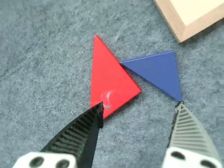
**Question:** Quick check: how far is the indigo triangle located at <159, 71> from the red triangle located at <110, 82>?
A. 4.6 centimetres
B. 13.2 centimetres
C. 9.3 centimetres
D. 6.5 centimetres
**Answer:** A.

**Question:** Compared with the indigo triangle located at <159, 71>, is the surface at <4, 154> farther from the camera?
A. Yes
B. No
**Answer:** A.

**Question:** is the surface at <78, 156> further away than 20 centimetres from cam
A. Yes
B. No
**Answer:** B.

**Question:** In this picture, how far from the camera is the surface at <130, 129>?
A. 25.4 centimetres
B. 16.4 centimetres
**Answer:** B.

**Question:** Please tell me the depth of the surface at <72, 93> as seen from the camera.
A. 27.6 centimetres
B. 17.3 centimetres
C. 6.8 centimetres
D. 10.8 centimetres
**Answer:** B.

